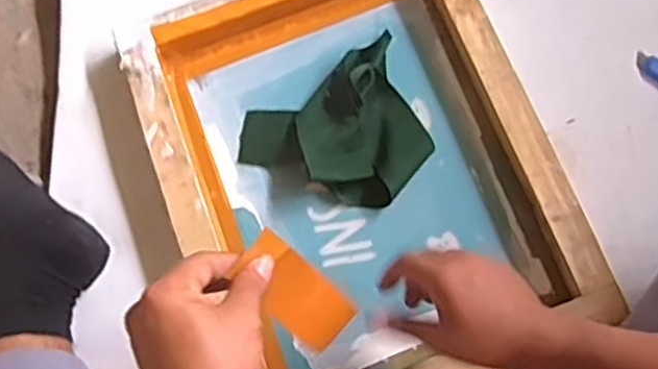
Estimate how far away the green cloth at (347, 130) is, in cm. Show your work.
Endpoints: (238, 162), (387, 73)
Real size ≈ 17.9 cm
Size in pixels = √((387 - 238)² + (162 - 73)²) = 174 px
Focal length ≈ 720 px
Distance = focal length × real size / size in pixels = 720 × 17.9 / 174 = 74.1 cm
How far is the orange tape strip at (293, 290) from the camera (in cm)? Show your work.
Endpoints: (247, 250), (340, 333)
Real size ≈ 9.1 cm
Size in pixels = √((340 - 247)² + (333 - 250)²) = 125 px
Distance = focal length × real size / size in pixels = 720 × 9.1 / 125 = 52.4 cm
